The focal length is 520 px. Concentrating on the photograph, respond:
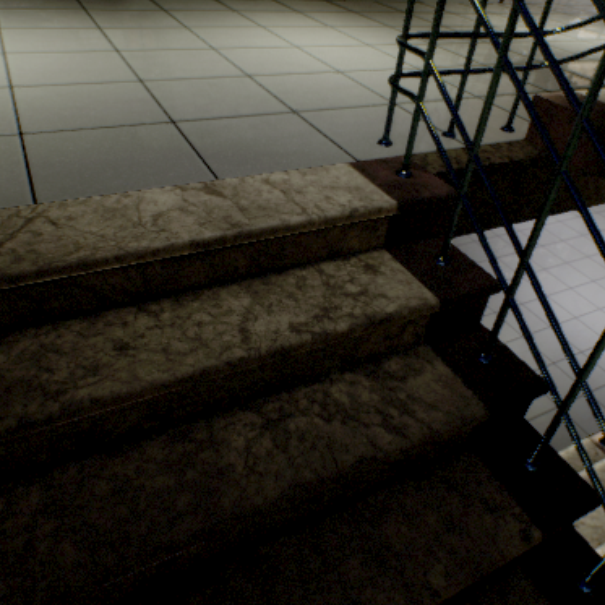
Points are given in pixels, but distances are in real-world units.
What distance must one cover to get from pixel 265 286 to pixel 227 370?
1.04 feet

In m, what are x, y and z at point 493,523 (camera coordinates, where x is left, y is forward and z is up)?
(-0.49, 1.35, -0.56)

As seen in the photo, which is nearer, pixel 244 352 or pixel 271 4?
pixel 244 352

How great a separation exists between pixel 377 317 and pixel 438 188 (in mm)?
530

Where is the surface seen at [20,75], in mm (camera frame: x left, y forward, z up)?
(1178, 2150, 951)

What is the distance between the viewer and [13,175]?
4.85ft

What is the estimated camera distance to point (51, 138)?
5.55ft

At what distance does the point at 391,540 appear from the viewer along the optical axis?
50.8 inches

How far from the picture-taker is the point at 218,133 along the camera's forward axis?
6.06 feet

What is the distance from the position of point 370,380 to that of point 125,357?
653mm

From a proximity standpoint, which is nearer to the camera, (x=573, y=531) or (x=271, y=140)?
(x=573, y=531)

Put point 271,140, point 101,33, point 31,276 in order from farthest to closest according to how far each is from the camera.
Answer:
1. point 101,33
2. point 271,140
3. point 31,276

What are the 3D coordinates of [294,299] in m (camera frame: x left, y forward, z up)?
(0.02, 1.43, 0.01)

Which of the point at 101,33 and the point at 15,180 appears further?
the point at 101,33

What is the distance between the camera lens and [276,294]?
144cm

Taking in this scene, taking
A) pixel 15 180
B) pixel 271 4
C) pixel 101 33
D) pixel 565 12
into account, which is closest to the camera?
pixel 15 180

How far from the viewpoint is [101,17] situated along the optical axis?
10.2 feet

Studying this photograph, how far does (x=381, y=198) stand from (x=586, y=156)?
88 cm

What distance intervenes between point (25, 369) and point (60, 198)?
49 cm

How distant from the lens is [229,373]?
1286mm

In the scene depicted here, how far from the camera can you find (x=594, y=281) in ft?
25.2

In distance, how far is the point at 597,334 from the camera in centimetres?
670

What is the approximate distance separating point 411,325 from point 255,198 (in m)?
0.59
